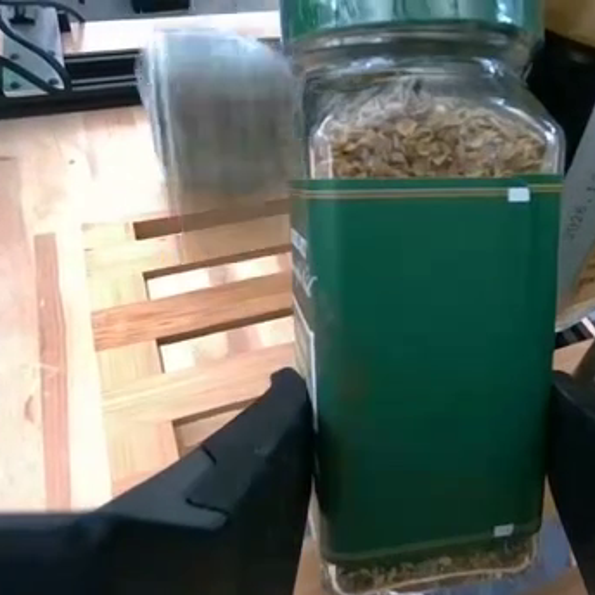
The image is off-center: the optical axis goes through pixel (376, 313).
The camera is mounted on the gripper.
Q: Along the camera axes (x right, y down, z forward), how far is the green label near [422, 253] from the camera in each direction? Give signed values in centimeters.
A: (0.8, -0.8, 8.3)
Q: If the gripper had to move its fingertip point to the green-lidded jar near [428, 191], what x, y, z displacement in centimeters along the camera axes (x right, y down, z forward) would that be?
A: (-0.2, -3.5, -2.8)
